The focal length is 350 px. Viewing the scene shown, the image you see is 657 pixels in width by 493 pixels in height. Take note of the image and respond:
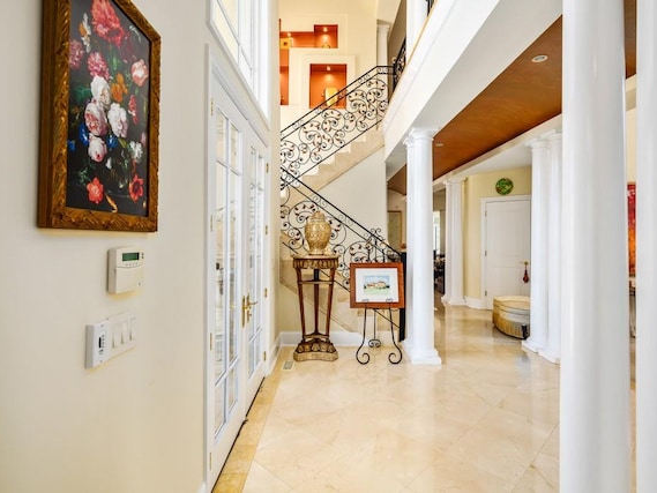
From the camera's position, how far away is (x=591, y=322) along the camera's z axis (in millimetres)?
1289

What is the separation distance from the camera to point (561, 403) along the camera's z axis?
1.39 metres

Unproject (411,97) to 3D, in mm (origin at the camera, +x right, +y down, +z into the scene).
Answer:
(942, -1682, 3950)

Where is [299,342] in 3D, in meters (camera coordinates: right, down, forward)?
(-0.39, 1.30, 4.78)

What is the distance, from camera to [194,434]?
70.5 inches

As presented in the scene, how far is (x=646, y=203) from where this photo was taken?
1.05 meters

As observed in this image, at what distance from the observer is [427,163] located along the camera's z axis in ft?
13.5

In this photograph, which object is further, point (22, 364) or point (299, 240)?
point (299, 240)

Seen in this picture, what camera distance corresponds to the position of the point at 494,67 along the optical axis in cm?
256

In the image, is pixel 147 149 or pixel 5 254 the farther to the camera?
pixel 147 149

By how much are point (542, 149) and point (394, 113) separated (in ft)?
6.66

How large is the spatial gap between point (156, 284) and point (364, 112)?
6037 millimetres

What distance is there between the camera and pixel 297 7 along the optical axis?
7929 millimetres

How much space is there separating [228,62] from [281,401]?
8.98 feet

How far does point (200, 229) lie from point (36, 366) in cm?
111

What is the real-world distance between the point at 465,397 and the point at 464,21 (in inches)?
120

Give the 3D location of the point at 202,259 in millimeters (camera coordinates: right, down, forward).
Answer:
(-674, 68, 1916)

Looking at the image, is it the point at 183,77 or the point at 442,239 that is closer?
the point at 183,77

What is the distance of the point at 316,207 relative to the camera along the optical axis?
582cm

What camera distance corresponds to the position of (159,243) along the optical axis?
1.43m

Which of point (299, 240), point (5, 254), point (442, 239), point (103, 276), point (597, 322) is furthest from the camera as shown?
point (442, 239)

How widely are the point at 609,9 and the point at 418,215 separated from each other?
2.89 metres

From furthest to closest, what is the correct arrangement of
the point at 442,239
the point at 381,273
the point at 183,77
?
1. the point at 442,239
2. the point at 381,273
3. the point at 183,77
